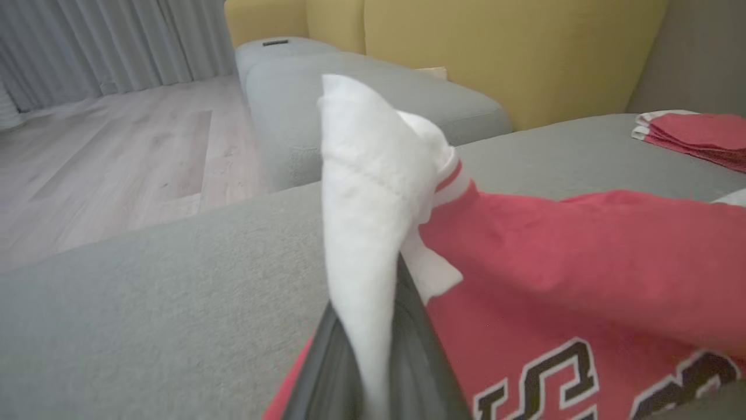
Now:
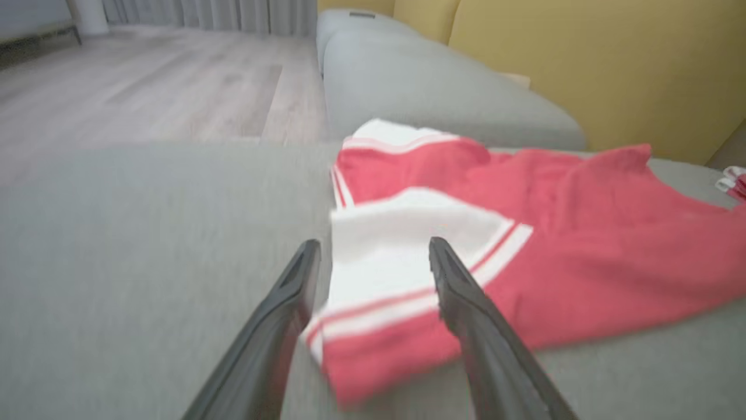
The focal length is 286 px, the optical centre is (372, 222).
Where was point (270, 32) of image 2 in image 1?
[193, 79]
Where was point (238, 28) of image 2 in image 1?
[159, 83]
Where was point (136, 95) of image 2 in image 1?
[63, 184]
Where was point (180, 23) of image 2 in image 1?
[98, 93]
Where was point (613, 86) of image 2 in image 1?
[519, 60]
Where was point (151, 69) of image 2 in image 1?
[74, 151]
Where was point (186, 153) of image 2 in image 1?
[76, 270]
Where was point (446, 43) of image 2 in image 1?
[364, 53]
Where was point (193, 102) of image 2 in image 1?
[124, 175]
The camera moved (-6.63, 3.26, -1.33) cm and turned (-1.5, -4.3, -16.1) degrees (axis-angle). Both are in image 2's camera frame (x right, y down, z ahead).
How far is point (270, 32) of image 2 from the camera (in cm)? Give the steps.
Match in image 1: (193, 79)
Lens distortion: small
With the camera's turn undone = (193, 79) rotated by (1.5, 4.3, 16.1) degrees = (265, 35)
Disparity in x = 265 − 270 = -5 px, too small to triangulate
Estimated depth ≈ 304.1 cm
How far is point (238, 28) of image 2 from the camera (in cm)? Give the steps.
Match in image 1: (159, 83)
Lens distortion: small
With the camera's turn undone = (159, 83) rotated by (1.5, 4.3, 16.1) degrees = (233, 31)
Disparity in x = 233 − 238 = -5 px, too small to triangulate
Estimated depth ≈ 295.0 cm
